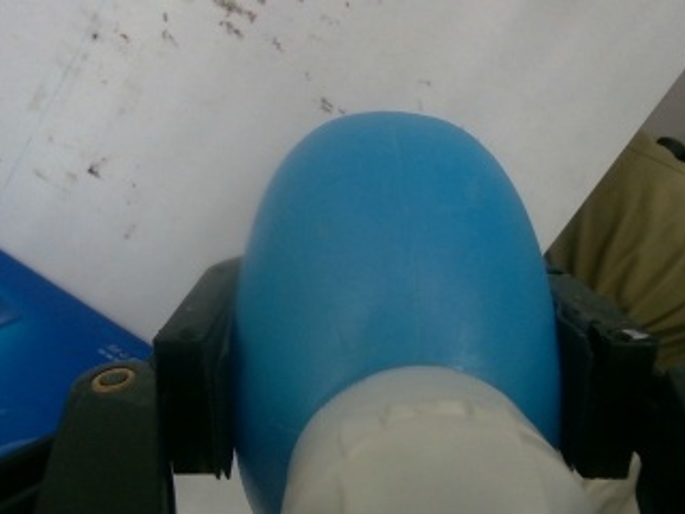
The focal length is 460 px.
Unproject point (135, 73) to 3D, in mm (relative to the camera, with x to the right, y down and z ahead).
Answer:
(-120, -106, 264)

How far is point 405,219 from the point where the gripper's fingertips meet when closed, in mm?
34

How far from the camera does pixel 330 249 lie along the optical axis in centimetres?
8.0

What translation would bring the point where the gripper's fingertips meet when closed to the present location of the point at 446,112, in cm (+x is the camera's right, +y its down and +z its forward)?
(5.2, -9.1, 16.0)

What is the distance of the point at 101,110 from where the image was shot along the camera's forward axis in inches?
10.54

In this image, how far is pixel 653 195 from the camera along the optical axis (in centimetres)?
41.0

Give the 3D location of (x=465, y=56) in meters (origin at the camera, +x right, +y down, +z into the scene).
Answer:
(0.071, -0.116, 0.268)

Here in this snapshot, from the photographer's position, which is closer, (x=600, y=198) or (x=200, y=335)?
(x=200, y=335)

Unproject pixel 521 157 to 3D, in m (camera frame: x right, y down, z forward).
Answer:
(0.107, -0.060, 0.279)

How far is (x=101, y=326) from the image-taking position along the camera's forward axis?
0.279 metres

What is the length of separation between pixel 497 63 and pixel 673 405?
9.74 inches

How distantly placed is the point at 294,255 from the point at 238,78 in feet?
0.716

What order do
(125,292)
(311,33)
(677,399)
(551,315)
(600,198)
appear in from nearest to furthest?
(677,399) → (551,315) → (311,33) → (125,292) → (600,198)

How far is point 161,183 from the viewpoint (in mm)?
276

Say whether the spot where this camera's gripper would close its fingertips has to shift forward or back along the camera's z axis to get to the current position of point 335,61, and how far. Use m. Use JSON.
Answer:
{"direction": "forward", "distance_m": 0.154}

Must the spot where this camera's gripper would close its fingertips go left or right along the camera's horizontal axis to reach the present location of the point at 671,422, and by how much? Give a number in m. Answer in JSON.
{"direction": "right", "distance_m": 0.038}

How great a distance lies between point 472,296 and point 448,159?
3.0 centimetres

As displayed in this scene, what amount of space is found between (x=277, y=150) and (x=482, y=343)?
8.77 inches

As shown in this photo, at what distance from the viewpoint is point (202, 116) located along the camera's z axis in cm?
27.0

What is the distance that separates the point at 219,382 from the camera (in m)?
0.077

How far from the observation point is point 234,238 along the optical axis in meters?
0.283

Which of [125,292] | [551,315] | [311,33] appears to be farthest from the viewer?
[125,292]

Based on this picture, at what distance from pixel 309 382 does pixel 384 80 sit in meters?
0.233

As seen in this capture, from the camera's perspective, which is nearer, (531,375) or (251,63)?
(531,375)

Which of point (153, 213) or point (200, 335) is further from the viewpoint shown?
point (153, 213)

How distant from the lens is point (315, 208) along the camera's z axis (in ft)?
0.277

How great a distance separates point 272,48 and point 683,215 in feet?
1.237
